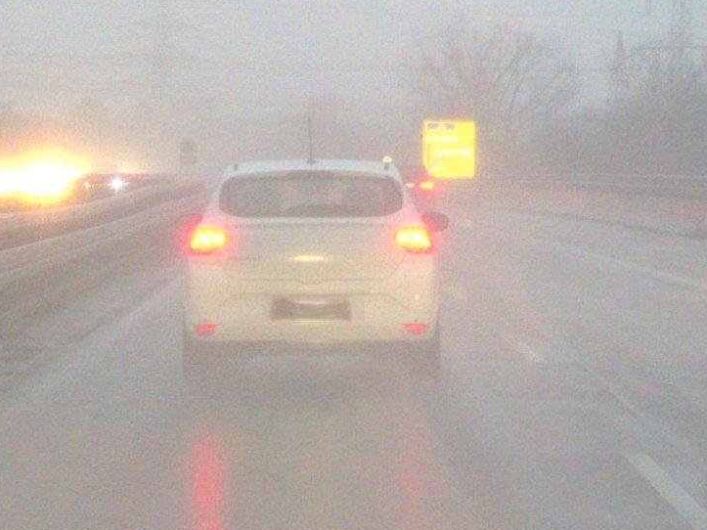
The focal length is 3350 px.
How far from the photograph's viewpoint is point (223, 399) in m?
20.9

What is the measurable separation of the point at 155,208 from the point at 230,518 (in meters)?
1.98

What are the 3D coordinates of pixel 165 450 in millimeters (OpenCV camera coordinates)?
(-1171, 1151, 21004)

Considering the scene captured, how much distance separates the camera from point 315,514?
68.7 ft

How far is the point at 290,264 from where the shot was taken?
68.9 feet

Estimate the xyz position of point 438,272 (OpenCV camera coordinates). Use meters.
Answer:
(0.53, 0.05, 21.04)

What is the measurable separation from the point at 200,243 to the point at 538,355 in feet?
7.31

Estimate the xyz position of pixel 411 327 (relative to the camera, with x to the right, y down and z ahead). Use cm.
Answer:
(36, 39, 2103)

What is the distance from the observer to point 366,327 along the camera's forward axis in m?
21.0

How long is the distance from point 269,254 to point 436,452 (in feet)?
5.29

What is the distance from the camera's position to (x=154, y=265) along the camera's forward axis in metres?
21.0

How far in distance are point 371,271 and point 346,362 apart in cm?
58

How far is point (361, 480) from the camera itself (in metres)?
21.0

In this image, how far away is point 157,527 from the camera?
2082 centimetres

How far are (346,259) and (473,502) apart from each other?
170cm

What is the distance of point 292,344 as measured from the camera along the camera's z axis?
21.0m

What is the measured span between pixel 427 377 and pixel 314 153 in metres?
1.58

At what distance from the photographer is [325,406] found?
21.0m
